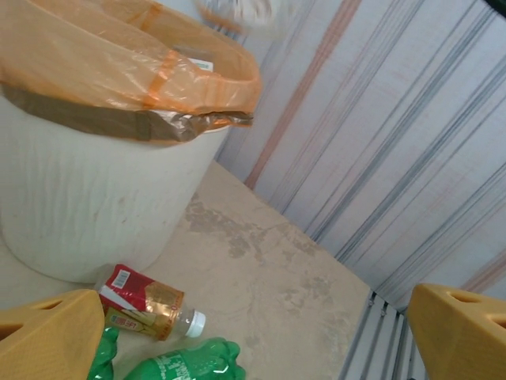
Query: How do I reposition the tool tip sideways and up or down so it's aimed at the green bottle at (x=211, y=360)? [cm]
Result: 4.2 cm to the left and 23.1 cm down
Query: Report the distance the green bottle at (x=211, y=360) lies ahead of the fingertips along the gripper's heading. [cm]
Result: 13.9 cm
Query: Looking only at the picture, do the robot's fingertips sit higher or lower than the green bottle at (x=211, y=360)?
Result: higher
